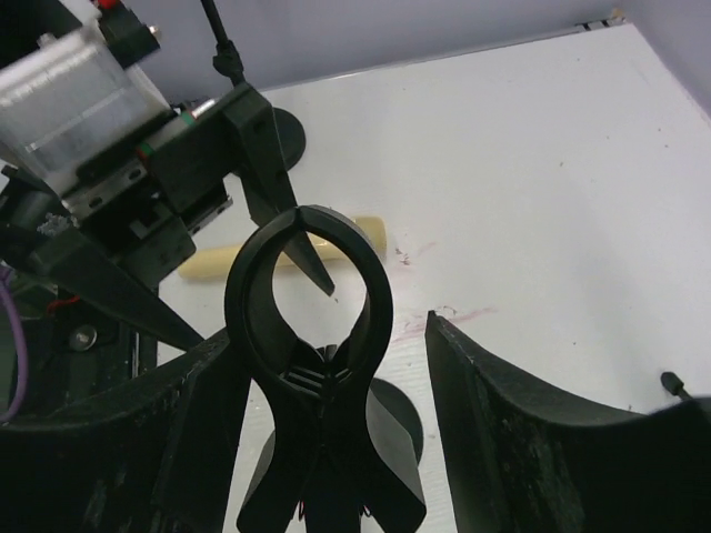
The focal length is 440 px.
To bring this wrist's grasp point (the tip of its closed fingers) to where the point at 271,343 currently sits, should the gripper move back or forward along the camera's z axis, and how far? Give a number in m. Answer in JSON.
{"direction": "back", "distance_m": 0.029}

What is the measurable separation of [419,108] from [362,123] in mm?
81

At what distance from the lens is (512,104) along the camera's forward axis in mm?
587

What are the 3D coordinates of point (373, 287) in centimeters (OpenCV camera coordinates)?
(0.4, 0.5, 11.0)

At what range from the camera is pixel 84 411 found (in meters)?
0.073

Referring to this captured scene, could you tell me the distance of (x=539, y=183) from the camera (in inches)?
20.75

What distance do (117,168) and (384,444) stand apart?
0.160 metres

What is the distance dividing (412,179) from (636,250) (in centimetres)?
26.5

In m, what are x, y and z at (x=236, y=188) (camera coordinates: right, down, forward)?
(-0.156, -0.103, 0.556)

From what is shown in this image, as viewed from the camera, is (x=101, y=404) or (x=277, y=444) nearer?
(x=101, y=404)

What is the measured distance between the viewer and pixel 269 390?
0.369 ft

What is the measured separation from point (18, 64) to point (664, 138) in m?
0.651

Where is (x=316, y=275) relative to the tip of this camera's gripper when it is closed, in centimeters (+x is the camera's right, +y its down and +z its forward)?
(-2.0, -1.5, 11.8)

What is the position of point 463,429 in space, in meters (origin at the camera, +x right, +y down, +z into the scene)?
(0.022, 0.034, 0.092)

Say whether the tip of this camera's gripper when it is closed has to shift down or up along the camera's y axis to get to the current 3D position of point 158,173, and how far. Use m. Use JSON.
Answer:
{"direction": "up", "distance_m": 0.062}

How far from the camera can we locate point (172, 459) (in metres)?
0.078

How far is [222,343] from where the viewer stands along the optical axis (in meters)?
0.117

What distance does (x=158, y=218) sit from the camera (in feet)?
0.740

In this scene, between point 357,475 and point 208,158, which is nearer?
point 357,475

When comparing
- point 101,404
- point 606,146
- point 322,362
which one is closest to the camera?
point 101,404

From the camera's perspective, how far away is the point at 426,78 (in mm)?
619

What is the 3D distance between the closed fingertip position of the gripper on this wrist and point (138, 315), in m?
0.112

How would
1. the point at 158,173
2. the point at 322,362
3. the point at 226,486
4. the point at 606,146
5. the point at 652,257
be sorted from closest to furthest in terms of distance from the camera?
the point at 226,486
the point at 322,362
the point at 158,173
the point at 652,257
the point at 606,146

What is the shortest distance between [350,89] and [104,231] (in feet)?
1.606

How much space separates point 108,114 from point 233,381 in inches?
3.77

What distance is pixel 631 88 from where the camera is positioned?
23.05 inches

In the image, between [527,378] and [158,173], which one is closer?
[527,378]
